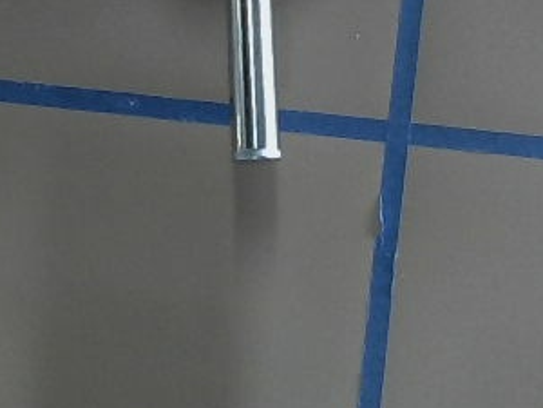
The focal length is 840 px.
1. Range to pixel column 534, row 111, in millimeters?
Maybe 360 millimeters.
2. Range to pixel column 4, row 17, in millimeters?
Maybe 371 millimeters.
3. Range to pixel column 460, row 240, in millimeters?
Maybe 366 millimeters.
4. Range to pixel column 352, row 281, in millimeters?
Maybe 370 millimeters.
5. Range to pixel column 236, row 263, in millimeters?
Maybe 372 millimeters.
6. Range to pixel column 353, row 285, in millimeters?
Maybe 370 millimeters.
